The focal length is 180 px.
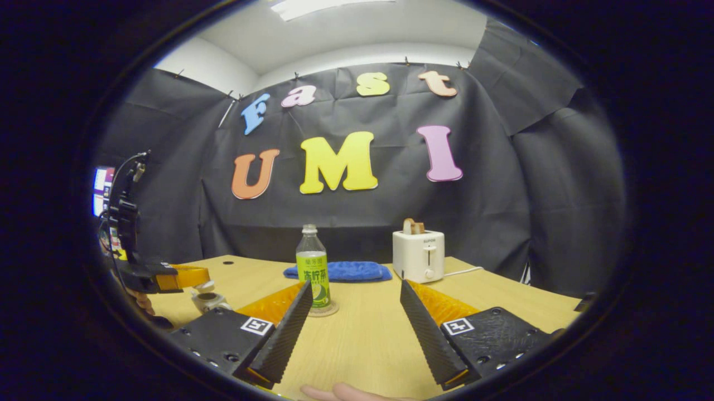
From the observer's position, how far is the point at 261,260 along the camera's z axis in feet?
2.468

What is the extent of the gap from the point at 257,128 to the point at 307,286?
48.29 inches

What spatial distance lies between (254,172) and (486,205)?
118.9 centimetres

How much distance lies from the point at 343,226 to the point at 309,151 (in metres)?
0.447

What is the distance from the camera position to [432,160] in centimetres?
69.4

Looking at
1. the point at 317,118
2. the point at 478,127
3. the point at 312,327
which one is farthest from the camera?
the point at 317,118

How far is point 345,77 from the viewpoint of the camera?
2.920ft

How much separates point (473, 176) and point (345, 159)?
1.908ft

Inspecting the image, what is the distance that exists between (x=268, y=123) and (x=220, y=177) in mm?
538

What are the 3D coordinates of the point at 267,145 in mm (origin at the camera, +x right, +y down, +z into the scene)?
(-539, -401, 900)

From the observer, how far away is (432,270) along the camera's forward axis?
16.91 inches

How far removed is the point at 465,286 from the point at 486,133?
76.4cm

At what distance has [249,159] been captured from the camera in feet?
2.989

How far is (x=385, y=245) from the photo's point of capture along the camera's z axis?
70.6 cm

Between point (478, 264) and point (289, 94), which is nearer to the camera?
point (478, 264)

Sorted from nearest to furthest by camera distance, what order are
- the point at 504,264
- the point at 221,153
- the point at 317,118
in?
the point at 504,264, the point at 317,118, the point at 221,153

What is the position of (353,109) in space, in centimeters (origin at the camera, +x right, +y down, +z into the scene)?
(-2.8, -58.0, 83.6)

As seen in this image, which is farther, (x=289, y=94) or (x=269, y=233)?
(x=289, y=94)

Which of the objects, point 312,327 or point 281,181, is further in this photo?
point 281,181

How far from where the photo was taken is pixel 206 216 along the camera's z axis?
0.899 meters

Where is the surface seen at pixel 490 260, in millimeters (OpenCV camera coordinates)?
(567, 275, 577)

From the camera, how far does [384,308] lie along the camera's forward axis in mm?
338

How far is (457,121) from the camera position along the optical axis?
26.83 inches
